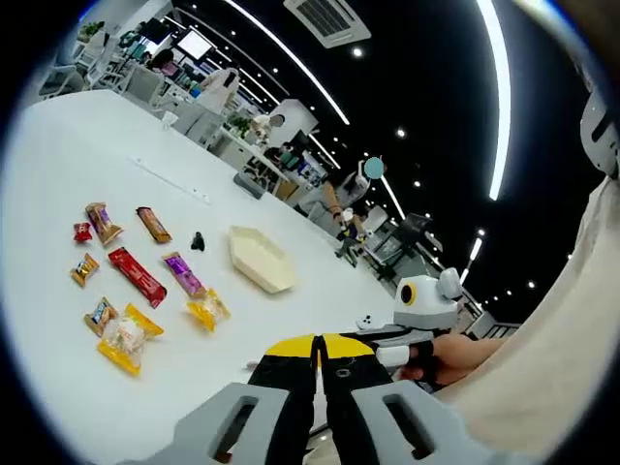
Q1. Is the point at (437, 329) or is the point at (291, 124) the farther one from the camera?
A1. That's the point at (291, 124).

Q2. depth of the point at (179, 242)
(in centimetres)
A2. 31.4 cm or so.

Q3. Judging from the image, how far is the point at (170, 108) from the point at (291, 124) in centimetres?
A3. About 402.6 cm.

